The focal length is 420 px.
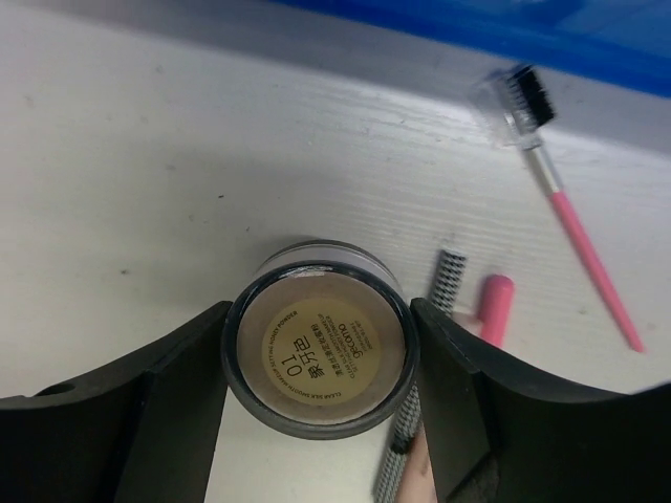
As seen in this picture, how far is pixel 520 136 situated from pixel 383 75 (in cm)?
5.8

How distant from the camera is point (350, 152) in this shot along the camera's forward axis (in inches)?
6.37

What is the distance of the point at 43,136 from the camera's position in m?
0.159

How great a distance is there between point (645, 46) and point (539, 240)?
7.7 cm

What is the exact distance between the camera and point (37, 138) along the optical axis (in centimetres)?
15.9

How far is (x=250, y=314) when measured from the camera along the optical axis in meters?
0.121

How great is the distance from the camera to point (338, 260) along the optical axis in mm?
124

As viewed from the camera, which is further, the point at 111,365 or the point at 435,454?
the point at 435,454

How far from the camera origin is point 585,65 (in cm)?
14.8

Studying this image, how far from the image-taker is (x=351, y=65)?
0.506ft

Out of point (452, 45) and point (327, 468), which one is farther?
point (327, 468)

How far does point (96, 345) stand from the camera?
0.592 feet

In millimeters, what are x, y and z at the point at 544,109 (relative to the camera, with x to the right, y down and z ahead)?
(78, -55, 155)

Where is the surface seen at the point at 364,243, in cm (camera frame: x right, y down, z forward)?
(1.1, -0.4, 17.0)

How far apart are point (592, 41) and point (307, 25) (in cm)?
10.1

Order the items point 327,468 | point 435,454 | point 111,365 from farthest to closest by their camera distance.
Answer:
point 327,468, point 435,454, point 111,365

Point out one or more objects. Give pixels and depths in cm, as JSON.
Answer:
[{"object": "round beige compact", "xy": [320, 351], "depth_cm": 12.2}, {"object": "counter", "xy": [126, 156], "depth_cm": 16.1}]

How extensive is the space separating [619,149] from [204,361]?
17.1 centimetres
